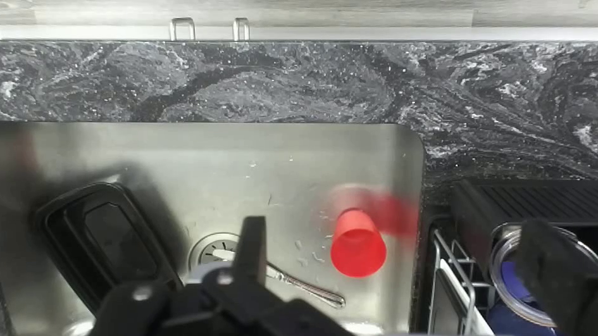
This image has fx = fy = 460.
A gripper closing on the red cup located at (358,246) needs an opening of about 7 centimetres.
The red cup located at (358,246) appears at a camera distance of 63 centimetres.
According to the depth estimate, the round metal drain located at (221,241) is 73 centimetres from the camera.
